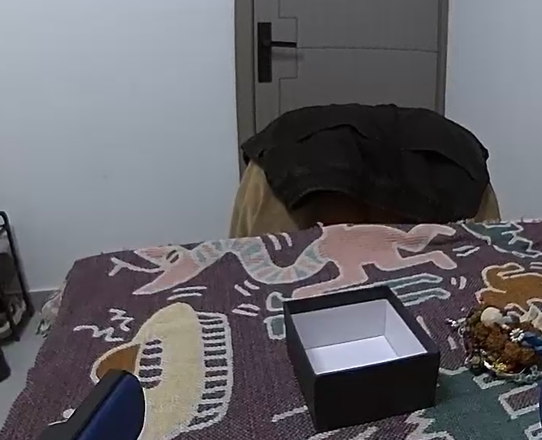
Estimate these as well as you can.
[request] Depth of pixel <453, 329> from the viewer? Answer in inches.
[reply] Along the camera's viewing axis, pixel <453, 329> is 18.2 in out.
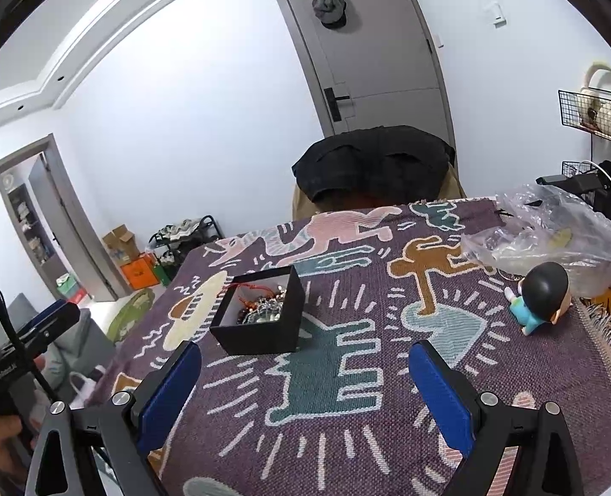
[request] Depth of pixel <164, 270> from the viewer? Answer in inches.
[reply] Along the camera's viewing axis, pixel <164, 270> is 84.8 in out.
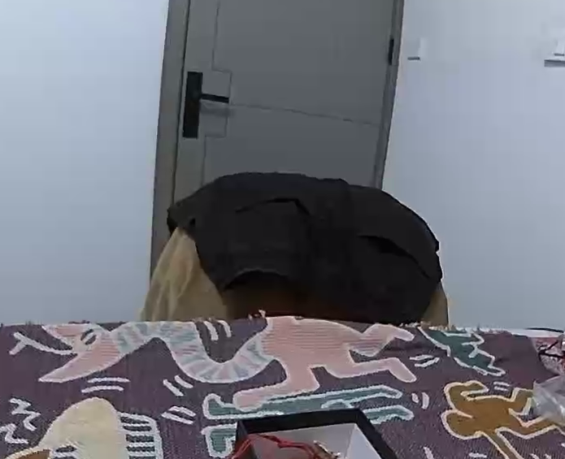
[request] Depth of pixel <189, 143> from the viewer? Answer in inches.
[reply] Along the camera's viewing axis, pixel <189, 143> is 68.6 in out.
